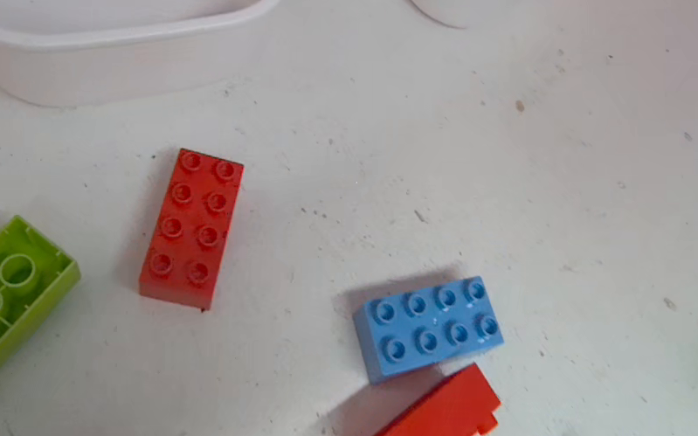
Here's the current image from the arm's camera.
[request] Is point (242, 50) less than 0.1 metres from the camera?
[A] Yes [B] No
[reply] B
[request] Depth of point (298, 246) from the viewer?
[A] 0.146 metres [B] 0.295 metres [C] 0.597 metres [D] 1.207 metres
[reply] B
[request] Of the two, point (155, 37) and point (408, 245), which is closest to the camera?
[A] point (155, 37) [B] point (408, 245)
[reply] A
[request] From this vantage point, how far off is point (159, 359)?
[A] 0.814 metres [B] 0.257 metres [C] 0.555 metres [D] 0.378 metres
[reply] B
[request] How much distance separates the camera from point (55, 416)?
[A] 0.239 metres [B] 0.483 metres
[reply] A
